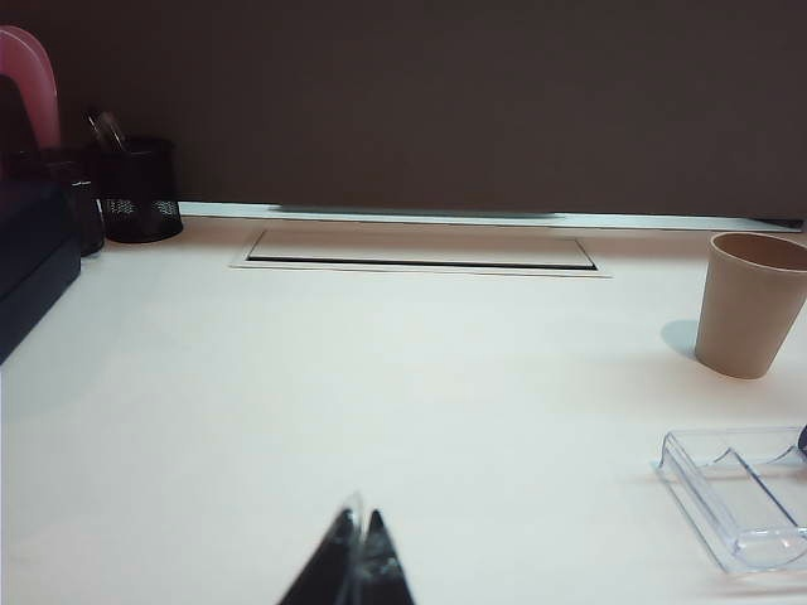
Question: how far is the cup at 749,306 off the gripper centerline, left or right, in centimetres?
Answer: 23.6 to the right

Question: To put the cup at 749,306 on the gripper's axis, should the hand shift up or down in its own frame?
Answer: down

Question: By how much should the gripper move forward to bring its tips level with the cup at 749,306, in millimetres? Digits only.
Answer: 281

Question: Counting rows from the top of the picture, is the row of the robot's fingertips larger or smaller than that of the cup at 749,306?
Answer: larger

